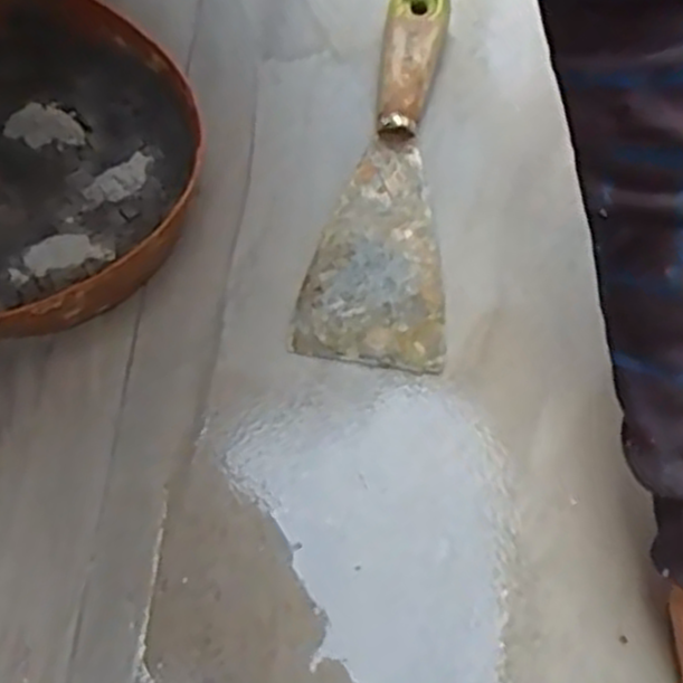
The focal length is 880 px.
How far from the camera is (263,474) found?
0.377m

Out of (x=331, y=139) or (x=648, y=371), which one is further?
(x=331, y=139)

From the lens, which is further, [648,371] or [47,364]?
[47,364]

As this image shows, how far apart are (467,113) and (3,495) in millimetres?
288

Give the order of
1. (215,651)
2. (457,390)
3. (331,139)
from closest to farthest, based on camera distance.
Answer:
(215,651) → (457,390) → (331,139)

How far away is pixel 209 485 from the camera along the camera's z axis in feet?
1.230

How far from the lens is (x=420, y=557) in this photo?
1.196 ft

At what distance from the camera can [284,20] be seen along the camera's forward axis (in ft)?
1.545

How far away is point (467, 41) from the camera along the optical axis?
464 mm

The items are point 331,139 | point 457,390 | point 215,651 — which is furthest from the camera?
point 331,139

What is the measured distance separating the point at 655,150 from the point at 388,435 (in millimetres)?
171

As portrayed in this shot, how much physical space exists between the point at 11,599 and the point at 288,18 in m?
0.322

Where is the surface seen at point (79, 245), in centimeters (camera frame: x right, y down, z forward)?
(-11.8, -4.3, 39.1)

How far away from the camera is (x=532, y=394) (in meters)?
0.391

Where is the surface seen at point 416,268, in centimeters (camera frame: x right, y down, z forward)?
(3.4, -3.4, 40.8)

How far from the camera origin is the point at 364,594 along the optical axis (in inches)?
14.12

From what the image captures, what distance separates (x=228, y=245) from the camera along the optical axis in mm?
419

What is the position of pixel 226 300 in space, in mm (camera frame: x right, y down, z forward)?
(-54, -19, 409)

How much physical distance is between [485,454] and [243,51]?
246 millimetres

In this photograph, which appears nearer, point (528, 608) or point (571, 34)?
point (571, 34)

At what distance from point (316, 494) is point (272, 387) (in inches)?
2.10

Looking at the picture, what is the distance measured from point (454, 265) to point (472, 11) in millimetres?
152

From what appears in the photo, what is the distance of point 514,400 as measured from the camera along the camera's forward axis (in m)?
0.390
